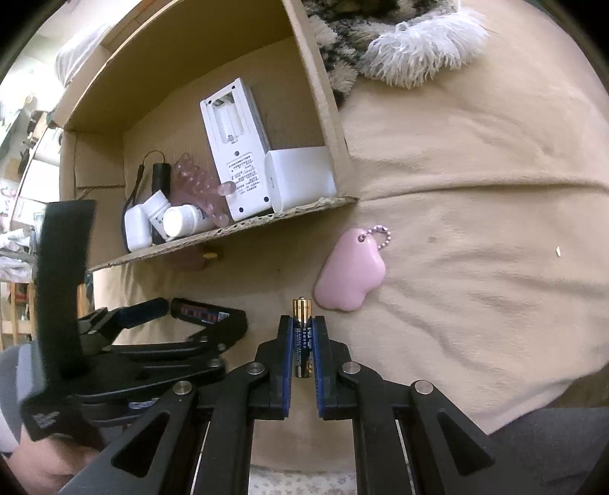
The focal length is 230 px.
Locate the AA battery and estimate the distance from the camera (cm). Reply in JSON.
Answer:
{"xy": [302, 335], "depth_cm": 10.7}

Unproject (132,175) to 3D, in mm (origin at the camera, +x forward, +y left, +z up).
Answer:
(225, 218, 113)

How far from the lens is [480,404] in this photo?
108 mm

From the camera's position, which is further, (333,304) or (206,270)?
(206,270)

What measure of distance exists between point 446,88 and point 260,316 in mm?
259

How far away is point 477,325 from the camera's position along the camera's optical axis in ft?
0.388

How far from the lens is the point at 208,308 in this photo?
18.0 cm

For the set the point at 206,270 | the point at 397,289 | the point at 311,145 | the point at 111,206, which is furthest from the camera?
the point at 111,206

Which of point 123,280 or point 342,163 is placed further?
point 123,280

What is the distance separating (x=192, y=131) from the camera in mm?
188

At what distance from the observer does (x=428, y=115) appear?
0.469 ft

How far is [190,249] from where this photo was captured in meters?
0.192

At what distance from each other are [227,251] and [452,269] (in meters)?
0.169

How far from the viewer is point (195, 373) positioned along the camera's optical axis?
0.089 m

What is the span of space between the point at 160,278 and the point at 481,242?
0.934ft

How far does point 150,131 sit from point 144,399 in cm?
27.9

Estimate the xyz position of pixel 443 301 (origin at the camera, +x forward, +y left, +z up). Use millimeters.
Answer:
(129, -90, -24)

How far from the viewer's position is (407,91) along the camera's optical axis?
150mm
